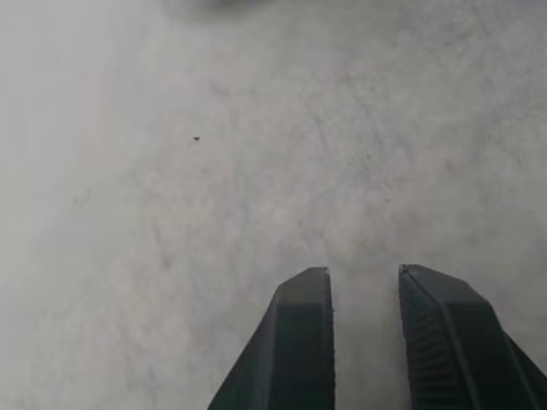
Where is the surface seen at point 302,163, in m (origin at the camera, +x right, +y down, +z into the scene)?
(0.007, -0.010, 0.137)

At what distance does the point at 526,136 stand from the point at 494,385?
0.06m

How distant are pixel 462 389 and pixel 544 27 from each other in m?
0.09

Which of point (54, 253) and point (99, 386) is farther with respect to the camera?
point (54, 253)

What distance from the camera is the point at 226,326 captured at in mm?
126

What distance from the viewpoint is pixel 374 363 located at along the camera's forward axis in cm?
10.3

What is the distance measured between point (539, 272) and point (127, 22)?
0.18 m

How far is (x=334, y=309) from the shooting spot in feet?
0.37

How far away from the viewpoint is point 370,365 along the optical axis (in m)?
0.10

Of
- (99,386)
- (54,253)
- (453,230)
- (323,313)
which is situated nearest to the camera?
(323,313)

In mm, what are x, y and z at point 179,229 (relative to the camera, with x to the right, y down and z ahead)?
(-25, 7, 149)

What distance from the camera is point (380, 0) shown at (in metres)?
0.15

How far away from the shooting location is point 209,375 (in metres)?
0.12

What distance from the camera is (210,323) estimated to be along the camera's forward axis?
0.13m

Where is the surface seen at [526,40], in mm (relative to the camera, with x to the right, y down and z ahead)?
(55, -36, 120)

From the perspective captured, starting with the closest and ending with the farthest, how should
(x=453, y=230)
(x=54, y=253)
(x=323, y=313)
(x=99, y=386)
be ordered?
(x=323, y=313), (x=453, y=230), (x=99, y=386), (x=54, y=253)

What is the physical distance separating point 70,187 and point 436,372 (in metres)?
0.14

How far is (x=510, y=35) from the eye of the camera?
123 mm

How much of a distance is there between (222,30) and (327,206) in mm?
83

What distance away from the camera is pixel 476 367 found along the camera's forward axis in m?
0.07

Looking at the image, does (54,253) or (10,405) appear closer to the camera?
(10,405)

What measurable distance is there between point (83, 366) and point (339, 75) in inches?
3.91

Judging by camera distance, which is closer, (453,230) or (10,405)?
(453,230)
